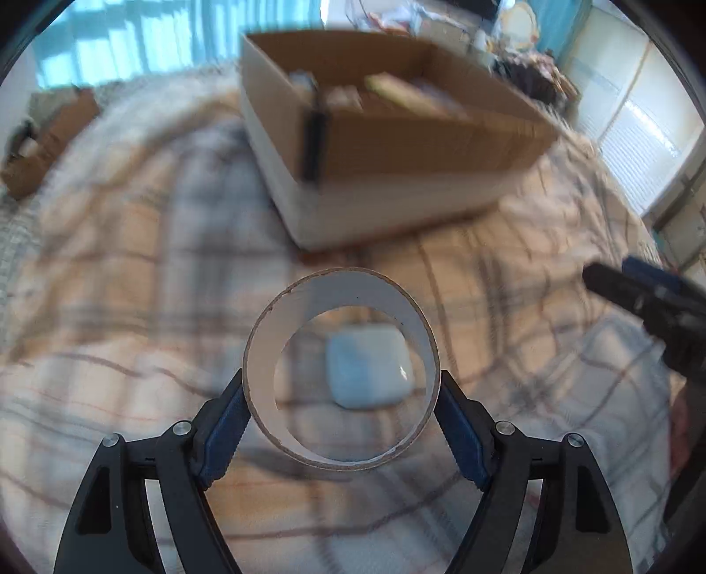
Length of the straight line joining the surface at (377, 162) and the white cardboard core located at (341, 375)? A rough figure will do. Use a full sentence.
distance from the surface at (377, 162) to the white cardboard core located at (341, 375) is roughly 0.11 meters
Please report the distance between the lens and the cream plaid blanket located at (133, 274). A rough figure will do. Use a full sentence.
Relative to the camera, the cream plaid blanket located at (133, 274) sits at a depth of 0.14 meters.
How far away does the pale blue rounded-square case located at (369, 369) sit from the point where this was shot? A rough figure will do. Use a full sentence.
Relative to the camera, the pale blue rounded-square case located at (369, 369) sits at a depth of 0.15 meters.
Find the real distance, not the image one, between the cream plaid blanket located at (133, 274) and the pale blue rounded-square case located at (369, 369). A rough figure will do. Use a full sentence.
The cream plaid blanket located at (133, 274) and the pale blue rounded-square case located at (369, 369) are 0.17 meters apart.
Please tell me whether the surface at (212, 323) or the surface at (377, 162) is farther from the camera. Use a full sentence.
Comparing the surface at (212, 323) with the surface at (377, 162), the object at greater depth is the surface at (212, 323).
